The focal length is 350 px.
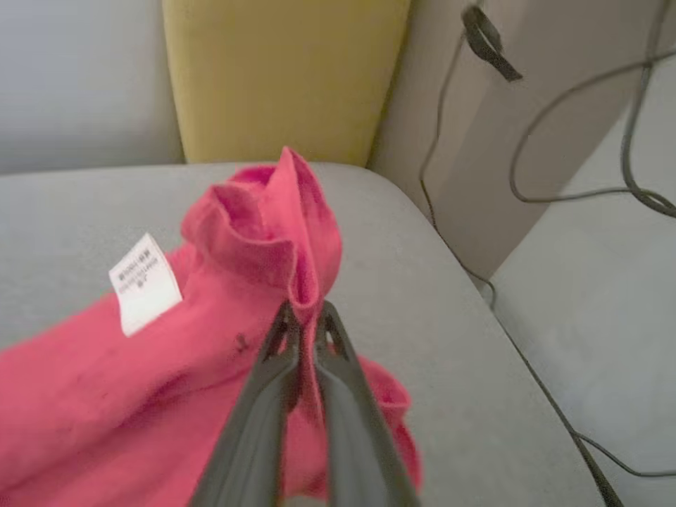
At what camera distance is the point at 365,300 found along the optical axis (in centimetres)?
31.8

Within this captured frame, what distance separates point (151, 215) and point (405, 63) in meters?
0.412

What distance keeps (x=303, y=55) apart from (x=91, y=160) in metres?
0.354

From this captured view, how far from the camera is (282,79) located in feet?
1.525

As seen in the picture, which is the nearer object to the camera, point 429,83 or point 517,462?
point 517,462

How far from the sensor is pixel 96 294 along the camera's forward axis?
0.862ft

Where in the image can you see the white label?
(144,281)

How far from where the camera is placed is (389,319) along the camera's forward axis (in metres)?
0.309

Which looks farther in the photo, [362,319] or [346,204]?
[346,204]

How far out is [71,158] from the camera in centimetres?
49.5

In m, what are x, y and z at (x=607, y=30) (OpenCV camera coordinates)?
(0.251, -0.208, 0.352)

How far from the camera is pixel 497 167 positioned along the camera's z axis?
18.30 inches

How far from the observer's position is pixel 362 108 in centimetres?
53.8

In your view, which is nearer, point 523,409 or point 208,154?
point 523,409

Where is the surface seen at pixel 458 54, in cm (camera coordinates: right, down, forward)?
(13.7, -22.9, 43.0)

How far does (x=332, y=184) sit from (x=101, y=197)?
273mm

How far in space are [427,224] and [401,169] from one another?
155 millimetres

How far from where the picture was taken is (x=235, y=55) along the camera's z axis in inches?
16.91
